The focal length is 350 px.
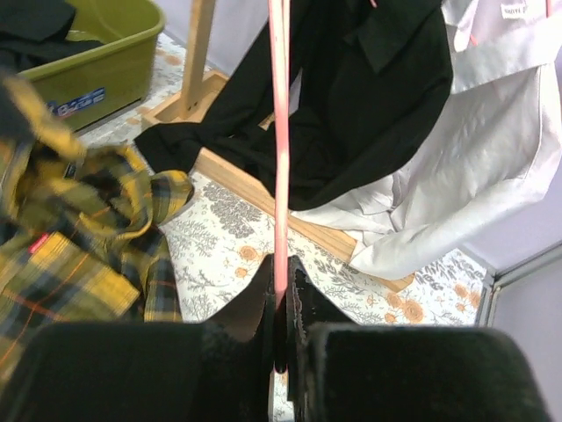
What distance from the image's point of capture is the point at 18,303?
0.361m

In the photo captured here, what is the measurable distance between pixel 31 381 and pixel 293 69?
73.4 cm

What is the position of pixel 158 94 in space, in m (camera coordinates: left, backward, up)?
(0.270, -0.734, 0.259)

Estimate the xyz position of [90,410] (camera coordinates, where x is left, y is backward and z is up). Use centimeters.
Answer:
(1.6, -2.9, -1.7)

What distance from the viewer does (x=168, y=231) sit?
1.843 feet

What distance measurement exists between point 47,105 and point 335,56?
44.4 cm

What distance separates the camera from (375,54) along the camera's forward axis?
1.244 ft

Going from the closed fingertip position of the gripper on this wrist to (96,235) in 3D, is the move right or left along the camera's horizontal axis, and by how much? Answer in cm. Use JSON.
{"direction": "left", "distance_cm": 21.6}

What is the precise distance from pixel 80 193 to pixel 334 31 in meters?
0.446

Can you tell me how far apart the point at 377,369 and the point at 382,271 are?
52.0cm

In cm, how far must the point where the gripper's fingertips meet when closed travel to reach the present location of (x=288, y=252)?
46.9

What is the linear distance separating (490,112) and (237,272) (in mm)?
421

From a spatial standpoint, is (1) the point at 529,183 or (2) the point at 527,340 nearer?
(1) the point at 529,183

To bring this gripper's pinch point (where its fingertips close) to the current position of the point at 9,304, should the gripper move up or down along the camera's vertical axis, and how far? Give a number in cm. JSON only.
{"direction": "down", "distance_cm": 7.6}

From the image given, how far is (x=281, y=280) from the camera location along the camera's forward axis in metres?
0.106

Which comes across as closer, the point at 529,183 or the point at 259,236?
the point at 529,183

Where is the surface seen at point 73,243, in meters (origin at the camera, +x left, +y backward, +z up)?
(0.247, -0.399, -0.034)

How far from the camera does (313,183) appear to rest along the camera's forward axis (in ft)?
2.115

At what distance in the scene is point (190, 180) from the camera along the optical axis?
63.5cm

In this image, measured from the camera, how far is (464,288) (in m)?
0.705

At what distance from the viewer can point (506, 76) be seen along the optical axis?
1.314 ft

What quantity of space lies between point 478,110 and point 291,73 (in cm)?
38.5

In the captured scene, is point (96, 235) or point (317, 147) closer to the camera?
point (96, 235)

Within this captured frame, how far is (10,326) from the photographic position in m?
0.353

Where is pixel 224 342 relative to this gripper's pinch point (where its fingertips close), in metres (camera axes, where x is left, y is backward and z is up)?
(0.005, 0.114, 0.006)

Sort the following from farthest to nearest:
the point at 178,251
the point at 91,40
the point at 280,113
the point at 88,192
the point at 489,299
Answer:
the point at 489,299, the point at 91,40, the point at 178,251, the point at 88,192, the point at 280,113

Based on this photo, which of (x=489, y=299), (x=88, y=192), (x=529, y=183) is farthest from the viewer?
(x=489, y=299)
